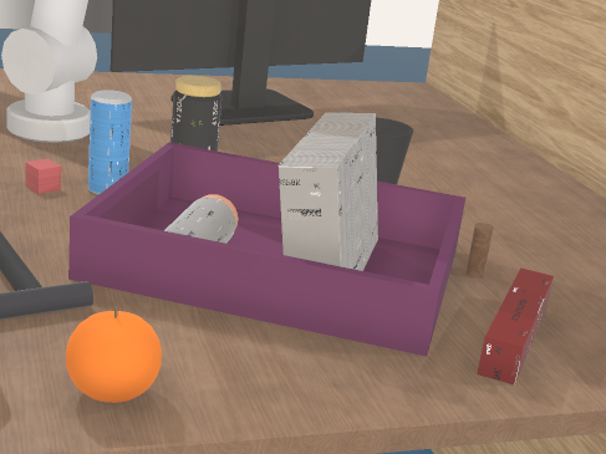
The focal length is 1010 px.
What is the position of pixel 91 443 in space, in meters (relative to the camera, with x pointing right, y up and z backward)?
(-0.176, -0.180, -0.838)

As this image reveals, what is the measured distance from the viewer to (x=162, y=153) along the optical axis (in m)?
1.314

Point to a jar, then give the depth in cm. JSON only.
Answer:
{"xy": [197, 112], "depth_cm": 139.5}

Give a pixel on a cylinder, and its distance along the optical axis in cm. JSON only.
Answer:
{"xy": [479, 250], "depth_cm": 123.1}

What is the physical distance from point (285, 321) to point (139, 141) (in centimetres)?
61.8

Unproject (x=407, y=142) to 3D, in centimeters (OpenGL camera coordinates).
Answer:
(14.8, 12.0, -144.4)

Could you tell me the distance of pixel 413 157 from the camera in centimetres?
167.4

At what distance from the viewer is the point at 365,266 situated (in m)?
1.231

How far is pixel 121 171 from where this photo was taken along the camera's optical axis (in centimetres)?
134.7

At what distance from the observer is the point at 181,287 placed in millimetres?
1085

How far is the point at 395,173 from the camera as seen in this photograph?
1458 millimetres

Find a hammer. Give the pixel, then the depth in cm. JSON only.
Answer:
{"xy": [18, 275], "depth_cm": 105.8}

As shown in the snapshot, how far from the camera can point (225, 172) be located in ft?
4.406

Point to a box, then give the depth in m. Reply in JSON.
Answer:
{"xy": [515, 326], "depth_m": 1.031}

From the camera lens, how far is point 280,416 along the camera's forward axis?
35.79 inches

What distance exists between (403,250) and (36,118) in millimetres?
606

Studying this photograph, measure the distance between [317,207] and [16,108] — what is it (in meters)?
0.700
